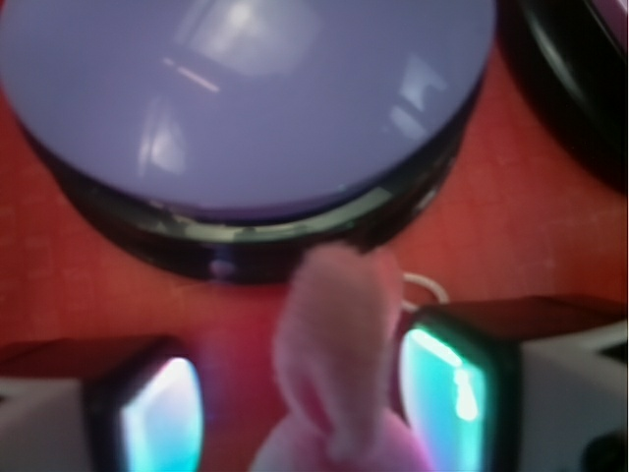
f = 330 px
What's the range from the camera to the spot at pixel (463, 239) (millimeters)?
72 millimeters

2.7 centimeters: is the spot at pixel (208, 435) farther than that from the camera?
Yep

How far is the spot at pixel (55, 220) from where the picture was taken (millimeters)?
68 millimeters

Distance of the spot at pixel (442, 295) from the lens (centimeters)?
7.0 centimeters

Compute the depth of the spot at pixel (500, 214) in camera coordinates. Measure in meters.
0.073 meters

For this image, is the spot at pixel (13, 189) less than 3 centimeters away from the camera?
Nope

